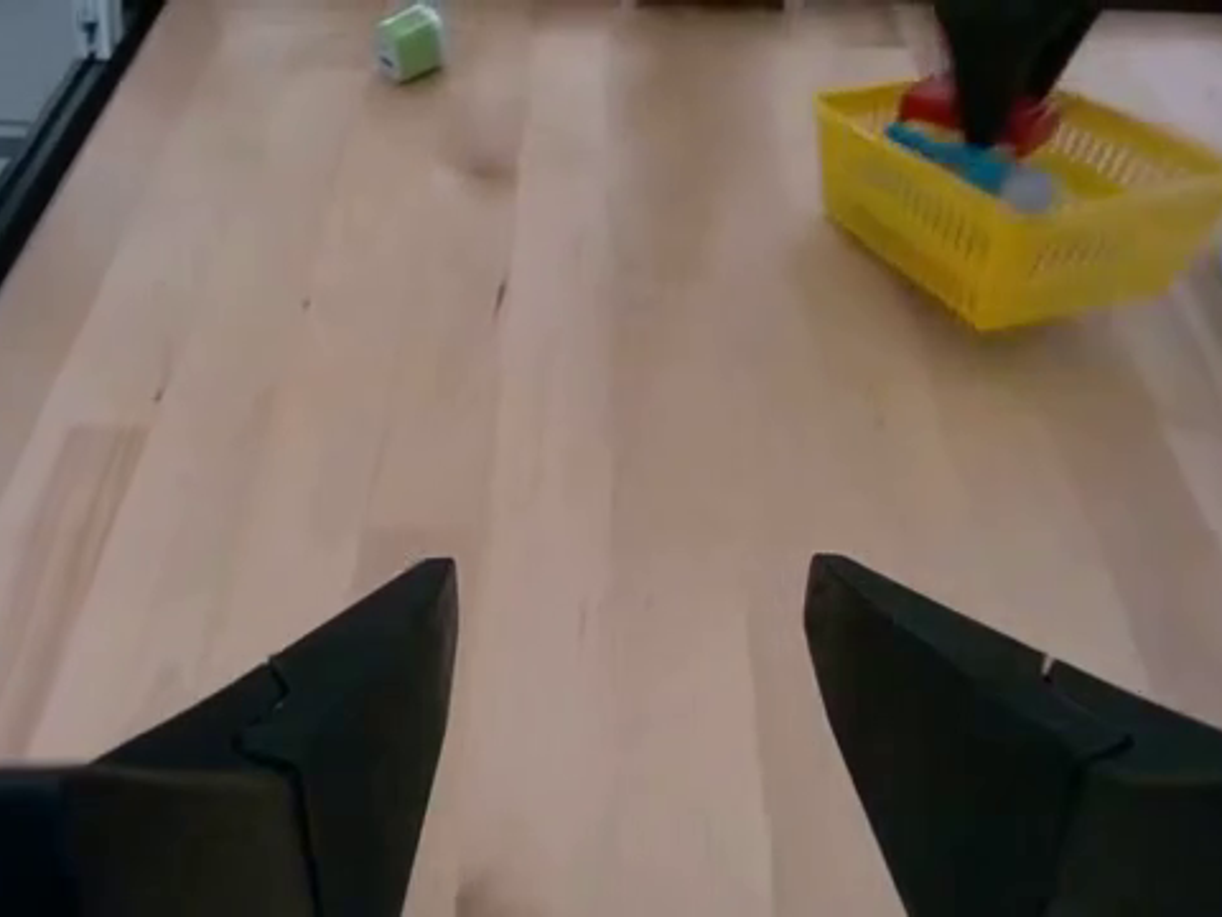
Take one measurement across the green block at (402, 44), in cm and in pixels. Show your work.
Actual span ≈ 3.6 cm
Opposite edges: (378, 44), (441, 44)
Span in pixels = 441 − 378 = 63 px
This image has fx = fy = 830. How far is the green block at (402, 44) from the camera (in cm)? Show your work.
Depth = focal length × actual span / span in pixels = 830 × 3.6 / 63 = 47.4 cm
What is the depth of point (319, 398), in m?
0.345
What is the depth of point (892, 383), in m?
0.359
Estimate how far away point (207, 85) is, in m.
0.471
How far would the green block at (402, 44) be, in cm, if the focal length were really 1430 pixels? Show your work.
Depth = focal length × actual span / span in pixels = 1430 × 3.6 / 63 = 81.7 cm
